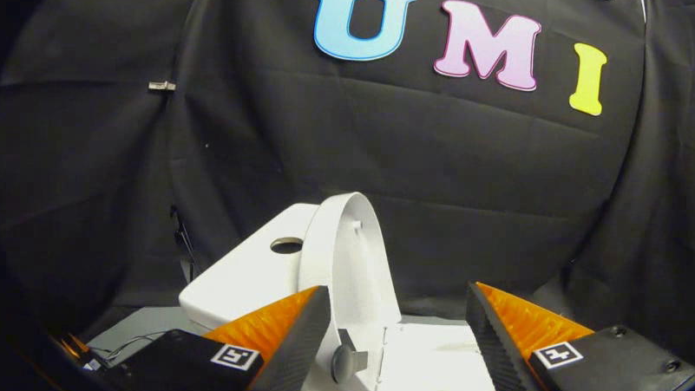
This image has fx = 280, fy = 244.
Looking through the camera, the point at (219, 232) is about 1020 millimeters away.
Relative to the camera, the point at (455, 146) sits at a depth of 791 millimeters.
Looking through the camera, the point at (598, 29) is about 544 millimeters away.
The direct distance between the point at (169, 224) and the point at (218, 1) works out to 993 millimeters.
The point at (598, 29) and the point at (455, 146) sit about 813 millimeters from each other.
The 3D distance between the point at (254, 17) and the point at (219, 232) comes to 895 millimeters.
